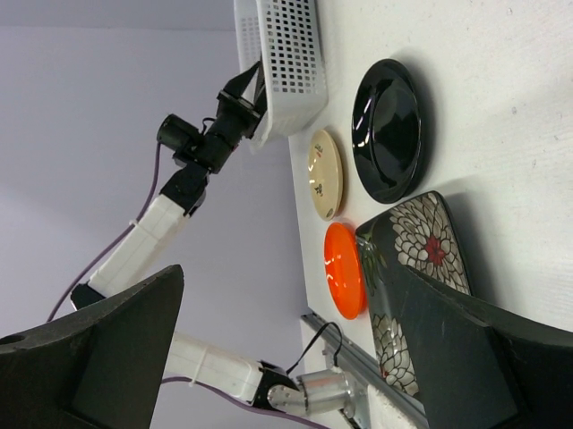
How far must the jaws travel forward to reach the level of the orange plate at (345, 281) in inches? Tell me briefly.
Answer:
Close to 8.6 inches.
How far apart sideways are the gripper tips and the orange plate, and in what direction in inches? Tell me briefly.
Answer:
That's 3.6 inches to the right.
